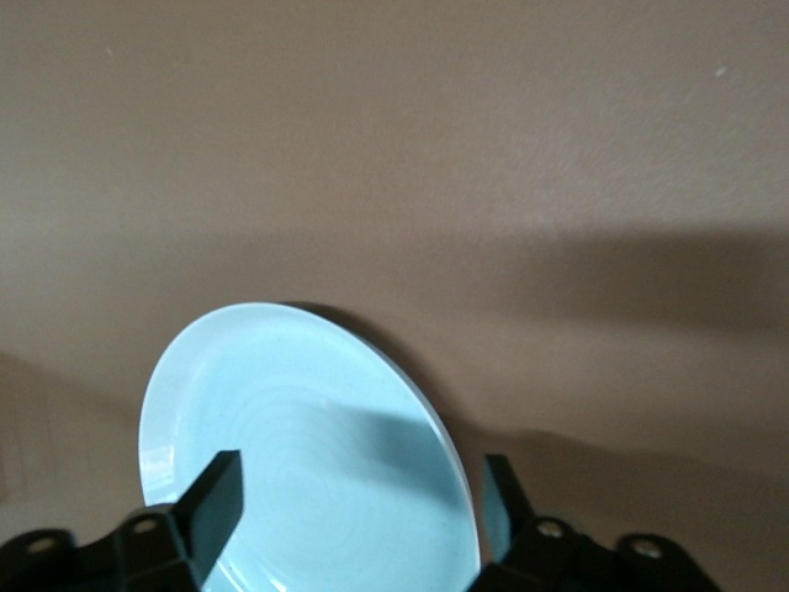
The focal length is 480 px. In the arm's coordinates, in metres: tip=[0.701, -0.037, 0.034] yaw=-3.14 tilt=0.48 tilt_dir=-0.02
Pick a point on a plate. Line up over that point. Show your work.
Plate: at (358, 496)
Where the gripper would land: (401, 442)
Offset right in the picture ≈ -0.022 m
Offset up in the picture ≈ -0.029 m
Picture right, in the arm's axes = (cos(yaw), sin(yaw)) = (cos(-3.14), sin(-3.14)) = (-1.000, -0.002)
Picture up, in the arm's axes = (-sin(yaw), cos(yaw)) = (0.002, -1.000)
Move = offset right · picture right + offset up · picture up = -0.022 · (-1.000, -0.002) + (-0.029) · (0.002, -1.000) = (0.022, 0.029) m
New position = tip + move = (0.701, -0.037) + (0.022, 0.029) = (0.723, -0.008) m
Length of the move = √(0.022² + 0.029²) = 0.036 m
Lined up already (within 0.02 m)? 0.036 ≥ 0.02, so no
